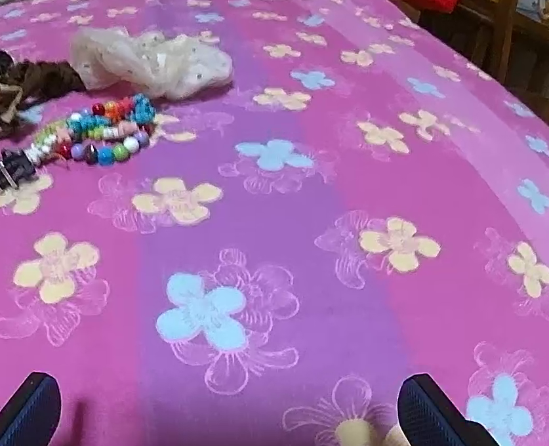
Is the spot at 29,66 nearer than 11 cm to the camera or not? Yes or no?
No
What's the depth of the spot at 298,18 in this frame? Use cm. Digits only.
51.1
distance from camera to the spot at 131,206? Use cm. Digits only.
19.8
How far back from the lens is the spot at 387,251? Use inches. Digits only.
7.9
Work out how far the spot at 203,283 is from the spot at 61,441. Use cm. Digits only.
8.8
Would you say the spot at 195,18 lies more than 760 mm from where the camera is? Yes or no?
No
